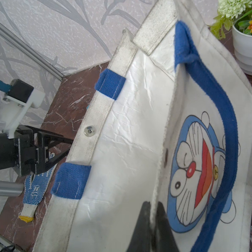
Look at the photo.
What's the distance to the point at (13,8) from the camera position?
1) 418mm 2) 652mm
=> 2)
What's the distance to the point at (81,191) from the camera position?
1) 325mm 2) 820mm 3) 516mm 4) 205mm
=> 4)
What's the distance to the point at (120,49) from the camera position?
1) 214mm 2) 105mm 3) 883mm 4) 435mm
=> 1)
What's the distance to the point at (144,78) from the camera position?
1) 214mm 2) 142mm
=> 1)
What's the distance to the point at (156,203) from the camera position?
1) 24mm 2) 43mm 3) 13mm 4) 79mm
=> 4)
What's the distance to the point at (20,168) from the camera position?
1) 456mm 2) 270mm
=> 2)
